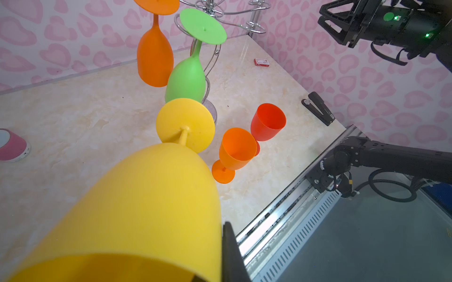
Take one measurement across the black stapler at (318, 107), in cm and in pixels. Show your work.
Real span ≈ 14.3 cm
Edges: (308, 97), (332, 121)
Apparent span = √((332 - 308)² + (121 - 97)²) = 34 px
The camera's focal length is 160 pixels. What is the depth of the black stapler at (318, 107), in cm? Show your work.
Distance = focal length · real span / apparent span = 160 · 14.3 / 34 = 67.3 cm
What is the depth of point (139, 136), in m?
0.499
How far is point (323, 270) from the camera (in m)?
0.420
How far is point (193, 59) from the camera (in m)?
0.284
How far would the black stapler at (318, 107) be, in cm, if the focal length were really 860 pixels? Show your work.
Distance = focal length · real span / apparent span = 860 · 14.3 / 34 = 361.7 cm
